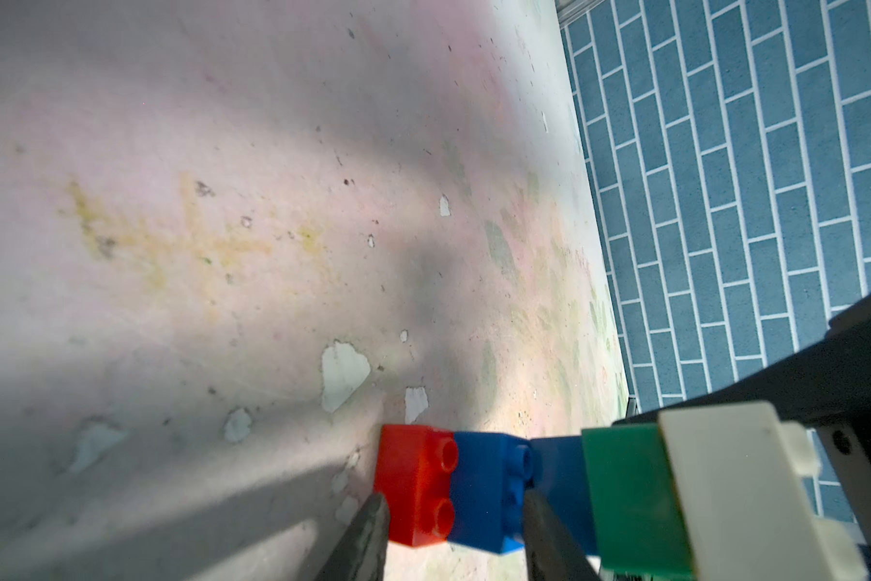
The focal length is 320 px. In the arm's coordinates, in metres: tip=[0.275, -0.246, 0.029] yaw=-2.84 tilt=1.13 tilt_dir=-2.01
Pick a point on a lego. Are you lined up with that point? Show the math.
Lego: at (628, 493)
Going straight down, the gripper lands at: (454, 495)
Gap right in the picture: about 0.008 m
Gap up in the picture: about 0.005 m
Picture right, in the arm's axes = (cos(yaw), sin(yaw)) = (cos(-2.84), sin(-2.84)) = (-0.955, -0.297)
Picture up, in the arm's axes = (-sin(yaw), cos(yaw)) = (0.297, -0.955)
Move = gap right * picture right + gap up * picture up = 0.008 * (-0.955, -0.297) + 0.005 * (0.297, -0.955) = (-0.006, -0.007) m
Target = tip + move = (0.275, -0.246) + (-0.006, -0.007) = (0.269, -0.253) m
Length of the move = sqrt((-0.006)^2 + (-0.007)^2) = 0.009 m
Lined up (within 0.02 m)? 0.009 < 0.02, so yes
